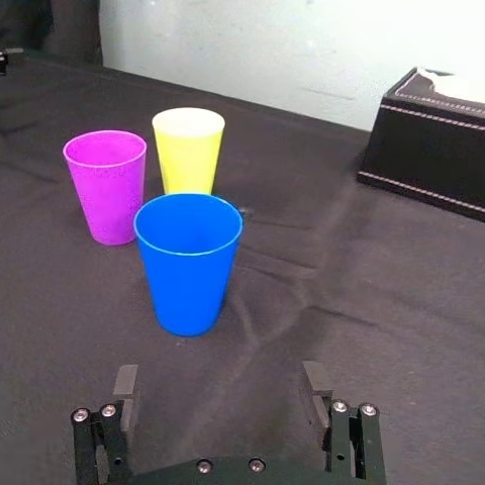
Q1. is the bright blue plastic cup at 187,232 thinner than 100 mm across
(Y/N)
A1. Y

Q2. In this image, is the purple cup at 115,149 narrower than 100 mm? (Y/N)
A2. Y

Q3. How long is the bright blue plastic cup at 187,232 in reality, in millimetres? Digits only.
A3. 90

Q4. Guess the length of the purple cup at 115,149. In millimetres, please. Digits only.
A4. 95

